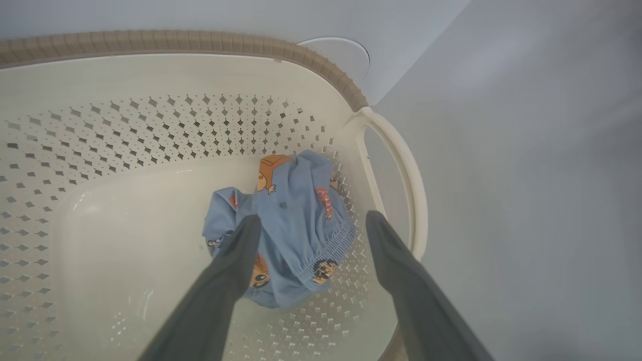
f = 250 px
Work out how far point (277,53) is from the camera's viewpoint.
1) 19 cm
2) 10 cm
1) 19 cm

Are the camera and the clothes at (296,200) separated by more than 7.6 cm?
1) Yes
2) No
1) Yes

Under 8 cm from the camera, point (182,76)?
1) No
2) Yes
1) No

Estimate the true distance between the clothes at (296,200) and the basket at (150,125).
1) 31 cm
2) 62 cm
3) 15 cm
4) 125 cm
3) 15 cm

